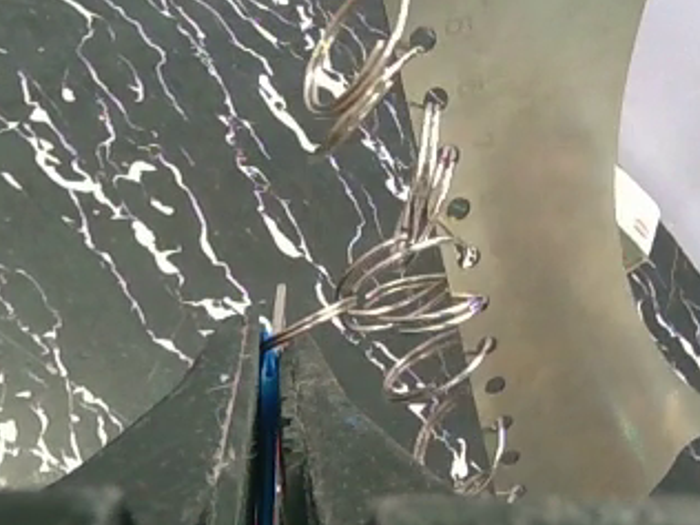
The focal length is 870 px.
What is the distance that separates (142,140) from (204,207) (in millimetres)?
43

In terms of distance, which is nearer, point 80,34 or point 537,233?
point 537,233

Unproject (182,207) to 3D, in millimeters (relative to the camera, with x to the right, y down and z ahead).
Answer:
(-78, -26, 400)

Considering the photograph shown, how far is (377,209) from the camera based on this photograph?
0.483m

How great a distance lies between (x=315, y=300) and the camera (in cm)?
42.3

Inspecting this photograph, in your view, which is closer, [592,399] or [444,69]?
[444,69]

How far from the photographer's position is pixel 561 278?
179 millimetres

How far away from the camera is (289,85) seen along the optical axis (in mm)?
490

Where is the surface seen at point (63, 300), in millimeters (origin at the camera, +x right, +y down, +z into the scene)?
(-115, 15, 340)

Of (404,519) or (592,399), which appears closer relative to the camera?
(404,519)

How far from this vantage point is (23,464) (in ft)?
0.984

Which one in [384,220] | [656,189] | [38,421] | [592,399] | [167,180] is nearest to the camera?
[592,399]

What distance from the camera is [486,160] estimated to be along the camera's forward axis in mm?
170

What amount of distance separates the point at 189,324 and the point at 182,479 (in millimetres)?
295

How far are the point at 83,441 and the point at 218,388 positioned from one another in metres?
0.228

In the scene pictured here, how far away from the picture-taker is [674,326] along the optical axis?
612 mm

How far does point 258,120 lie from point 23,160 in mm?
139

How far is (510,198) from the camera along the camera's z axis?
0.173 m

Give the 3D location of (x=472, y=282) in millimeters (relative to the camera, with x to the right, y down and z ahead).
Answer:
(25, 4, 179)

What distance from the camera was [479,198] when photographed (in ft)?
0.567

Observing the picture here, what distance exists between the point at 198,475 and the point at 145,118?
0.351m

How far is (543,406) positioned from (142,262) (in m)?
0.226

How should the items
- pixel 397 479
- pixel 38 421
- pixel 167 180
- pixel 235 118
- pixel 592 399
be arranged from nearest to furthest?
pixel 397 479
pixel 592 399
pixel 38 421
pixel 167 180
pixel 235 118
